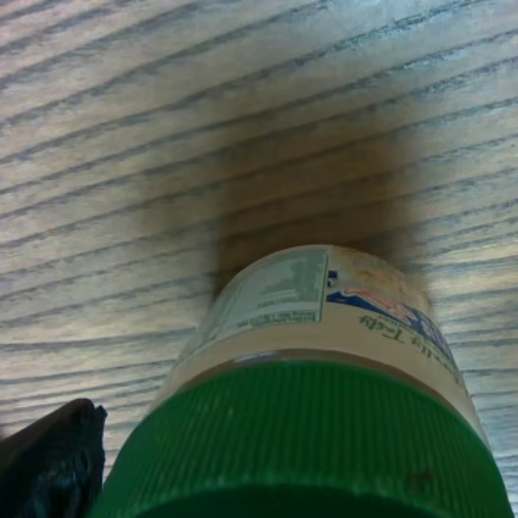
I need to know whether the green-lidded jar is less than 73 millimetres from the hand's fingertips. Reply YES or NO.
YES.
